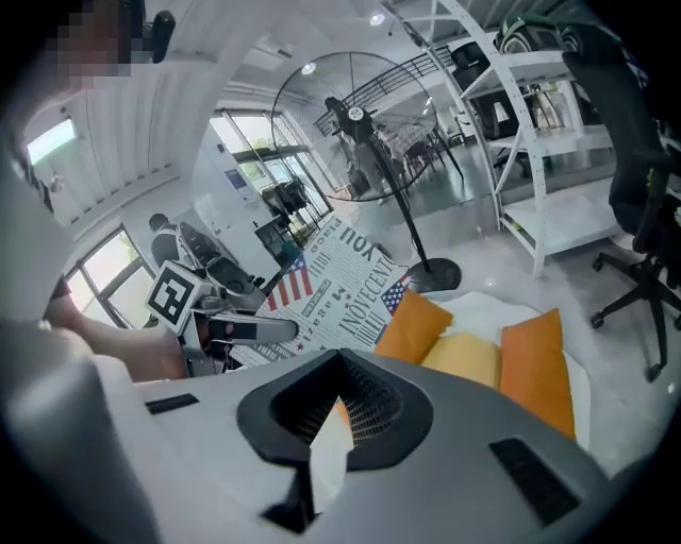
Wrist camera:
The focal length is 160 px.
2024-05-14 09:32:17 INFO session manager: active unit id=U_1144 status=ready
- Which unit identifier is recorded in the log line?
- U_1144
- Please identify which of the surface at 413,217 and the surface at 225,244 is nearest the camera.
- the surface at 413,217
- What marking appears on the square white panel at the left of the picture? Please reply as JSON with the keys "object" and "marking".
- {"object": "square white panel", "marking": "black-and-white square fiducial marker"}
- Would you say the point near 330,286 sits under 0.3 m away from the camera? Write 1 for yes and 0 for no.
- 1
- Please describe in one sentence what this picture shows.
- A fisheye view of a bright indoor workspace shows a large black pedestal fan, white metal shelving, a black office chair, orange and yellow cushions, and a surface covered with newspaper-style print, with part of a grey device in the foreground.
